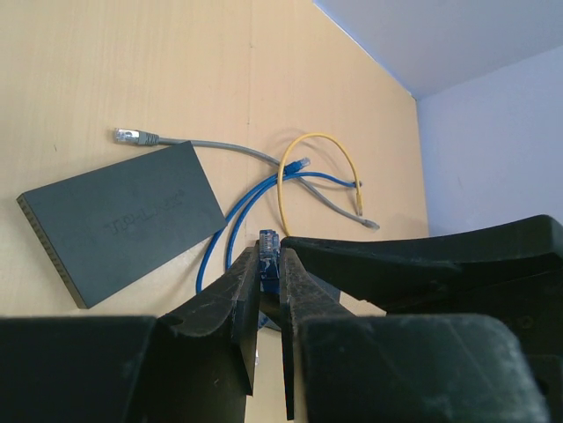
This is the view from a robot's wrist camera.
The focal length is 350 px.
Give me the depth of the spot at pixel column 107, row 245. -> About 0.281 meters.
Tell me how far it is between the spot at pixel column 145, row 156 and the spot at pixel column 492, row 61. -> Looks like 0.846 meters.
The spot at pixel column 157, row 395 further away than the spot at pixel column 376, row 205? -> no
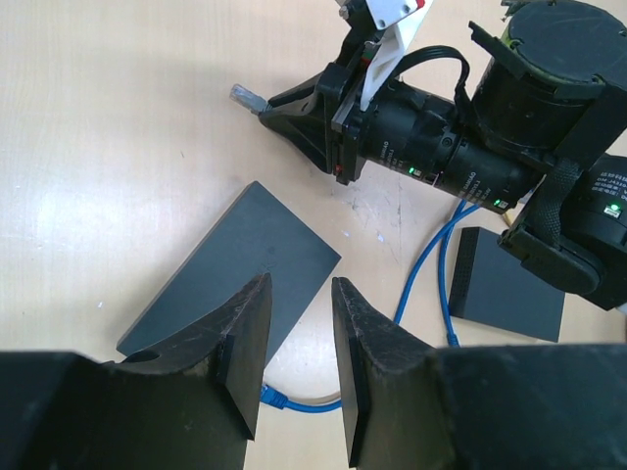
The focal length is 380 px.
Give me the depth of the spot at pixel column 568, row 171. -> About 0.205 meters.
Tell me how far it is between the spot at pixel column 318, row 299 and the spot at pixel column 61, row 269. -> Looks like 0.202 meters.
The spot at pixel column 205, row 411 further away than the spot at pixel column 65, row 225? -> no
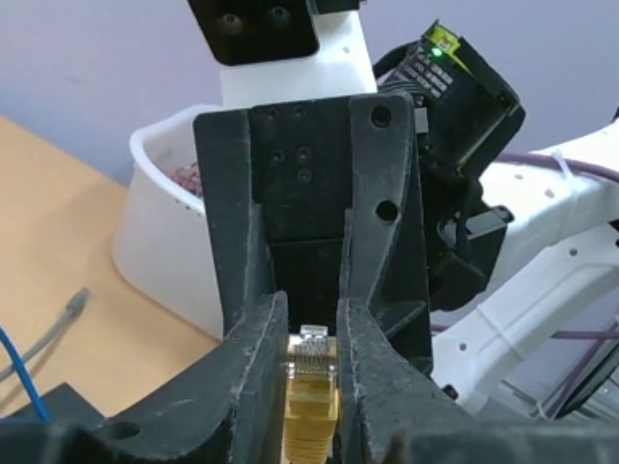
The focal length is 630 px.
Give me the depth of the spot at pixel column 217, row 366. -> About 0.100 meters.
Tell me how far it is between the spot at pixel column 556, row 228 and the spot at pixel column 92, row 325. -> Looks like 0.428 meters.
The spot at pixel column 556, row 228 further away than the spot at pixel column 538, row 70? -> no
